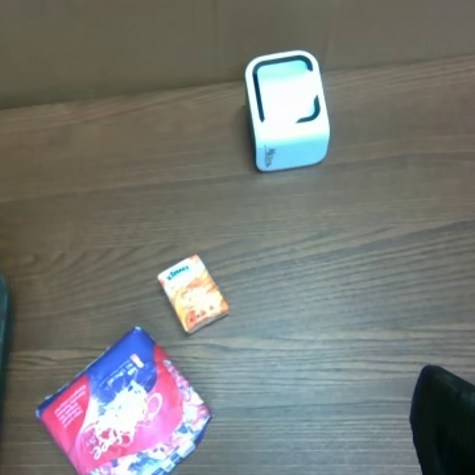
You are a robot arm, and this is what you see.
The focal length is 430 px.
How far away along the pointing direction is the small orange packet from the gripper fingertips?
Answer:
331 mm
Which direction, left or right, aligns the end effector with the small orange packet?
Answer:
right
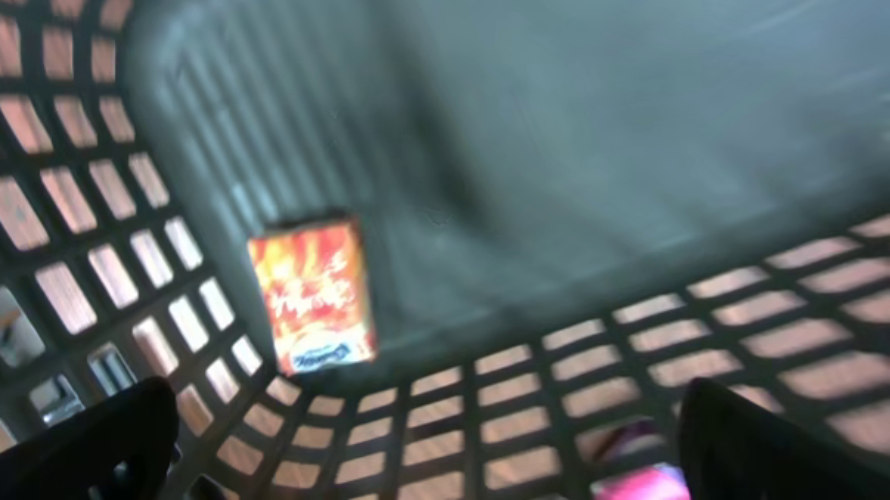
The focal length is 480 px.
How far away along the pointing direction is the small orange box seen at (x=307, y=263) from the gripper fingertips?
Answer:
136 mm
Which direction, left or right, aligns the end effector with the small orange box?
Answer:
left
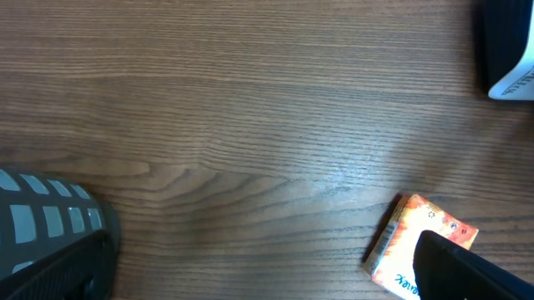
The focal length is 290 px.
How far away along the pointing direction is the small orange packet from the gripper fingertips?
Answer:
101 mm
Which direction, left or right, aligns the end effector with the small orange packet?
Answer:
right
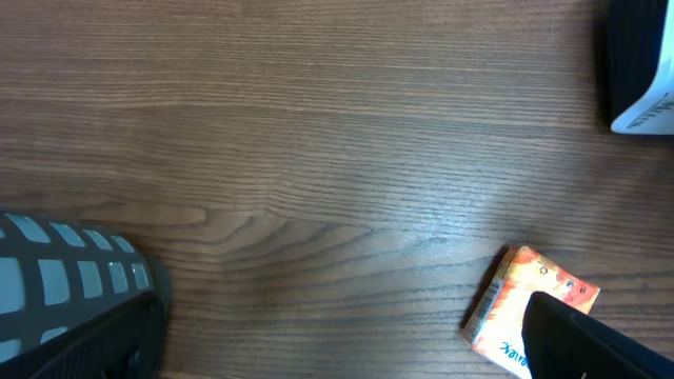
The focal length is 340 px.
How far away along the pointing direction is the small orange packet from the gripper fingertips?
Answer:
101 mm
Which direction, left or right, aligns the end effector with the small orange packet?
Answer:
right
